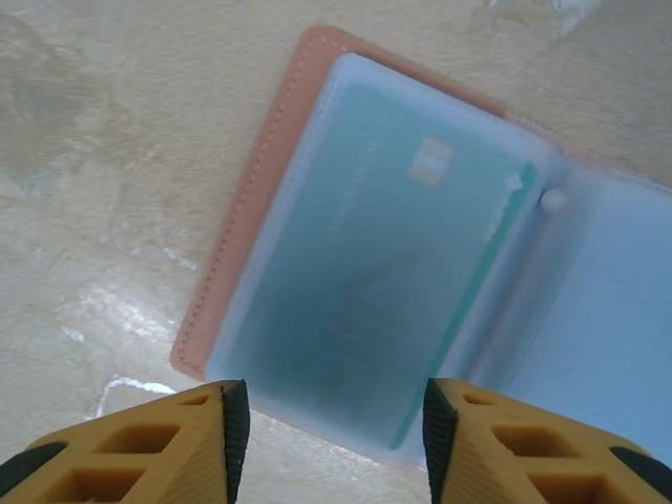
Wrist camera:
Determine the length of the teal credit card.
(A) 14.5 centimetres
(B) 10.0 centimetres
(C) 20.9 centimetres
B
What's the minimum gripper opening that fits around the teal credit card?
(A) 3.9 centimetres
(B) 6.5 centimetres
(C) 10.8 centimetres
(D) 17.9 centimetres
B
